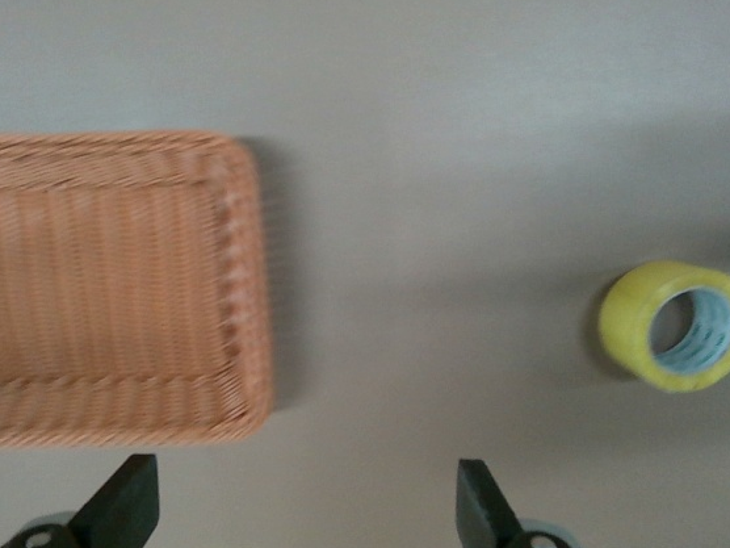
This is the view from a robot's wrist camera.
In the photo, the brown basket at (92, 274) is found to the left of the gripper.
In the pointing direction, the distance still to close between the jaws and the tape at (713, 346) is 0.28 m.
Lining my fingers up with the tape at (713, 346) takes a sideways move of 0.34 m right.
